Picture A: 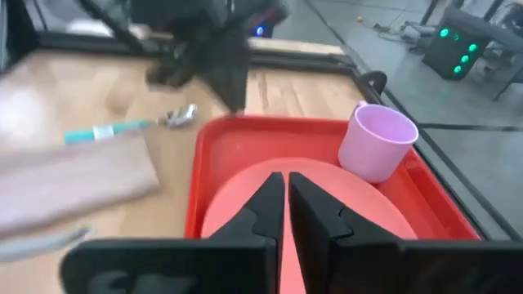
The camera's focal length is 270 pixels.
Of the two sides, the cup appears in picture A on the right.
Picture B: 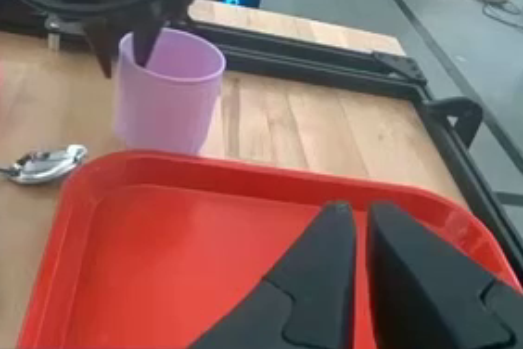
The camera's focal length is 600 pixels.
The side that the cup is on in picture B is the left.
